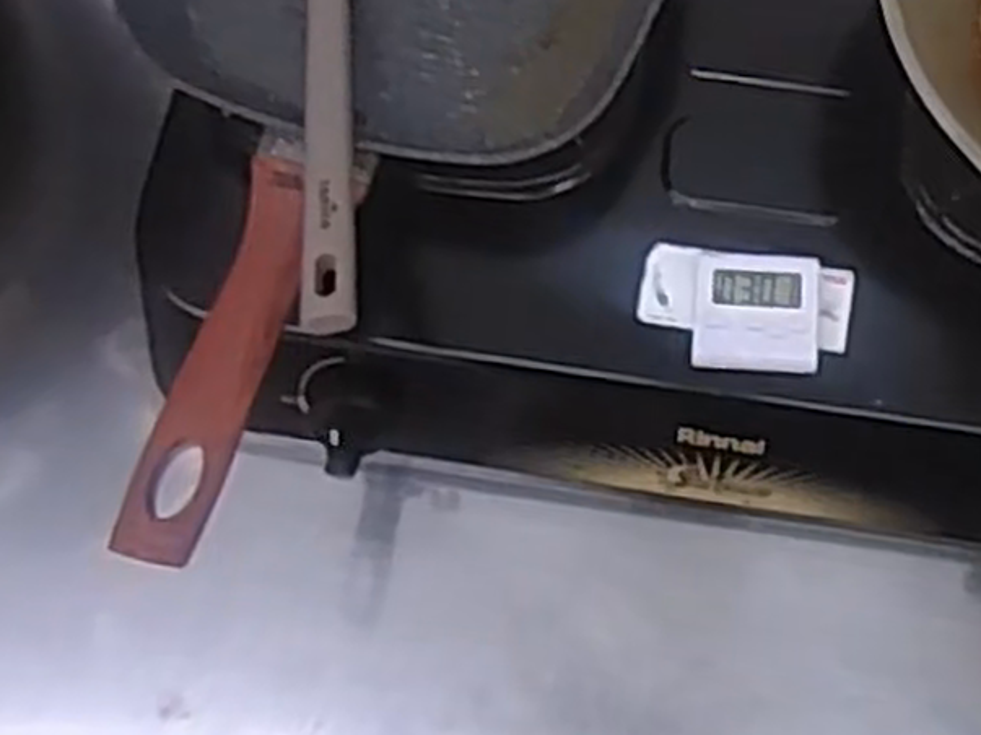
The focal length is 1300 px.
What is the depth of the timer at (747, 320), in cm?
59.9
